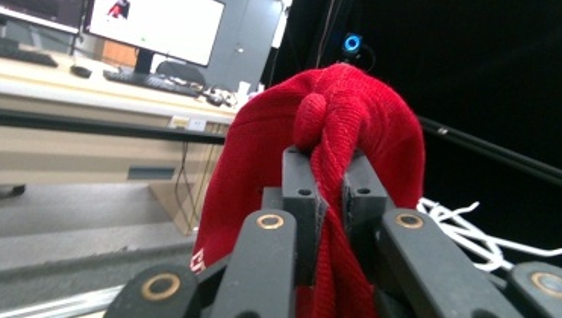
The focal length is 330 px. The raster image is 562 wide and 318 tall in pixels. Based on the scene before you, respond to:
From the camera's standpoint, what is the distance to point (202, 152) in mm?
1697

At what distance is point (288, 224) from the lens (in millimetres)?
70

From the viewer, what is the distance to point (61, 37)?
1.57 meters

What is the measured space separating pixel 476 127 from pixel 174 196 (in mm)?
1530

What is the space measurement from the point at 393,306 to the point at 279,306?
0.03 meters

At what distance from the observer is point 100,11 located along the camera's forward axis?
1465 mm

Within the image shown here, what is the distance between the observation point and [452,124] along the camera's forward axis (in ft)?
3.52

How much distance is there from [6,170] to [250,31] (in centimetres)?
318.2

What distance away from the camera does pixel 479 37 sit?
1012mm

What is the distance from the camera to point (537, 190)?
35.38 inches

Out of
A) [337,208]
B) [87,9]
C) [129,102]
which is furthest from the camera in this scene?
[87,9]

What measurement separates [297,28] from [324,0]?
6.43 inches

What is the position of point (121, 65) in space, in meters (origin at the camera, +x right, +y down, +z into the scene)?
(-0.849, -0.499, 1.753)

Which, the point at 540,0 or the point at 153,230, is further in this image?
the point at 153,230

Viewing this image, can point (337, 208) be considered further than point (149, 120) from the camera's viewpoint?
No

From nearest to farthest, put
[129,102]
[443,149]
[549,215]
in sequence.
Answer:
[549,215]
[443,149]
[129,102]

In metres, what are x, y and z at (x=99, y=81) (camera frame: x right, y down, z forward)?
(-0.773, -0.333, 1.398)

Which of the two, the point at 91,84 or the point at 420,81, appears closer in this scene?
the point at 420,81

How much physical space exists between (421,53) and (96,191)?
6.115ft

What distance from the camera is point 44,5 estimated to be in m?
1.38

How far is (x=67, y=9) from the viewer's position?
142.7 centimetres

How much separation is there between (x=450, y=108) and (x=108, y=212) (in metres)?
1.72

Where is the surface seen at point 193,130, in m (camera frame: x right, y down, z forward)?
(-0.334, -0.107, 1.258)
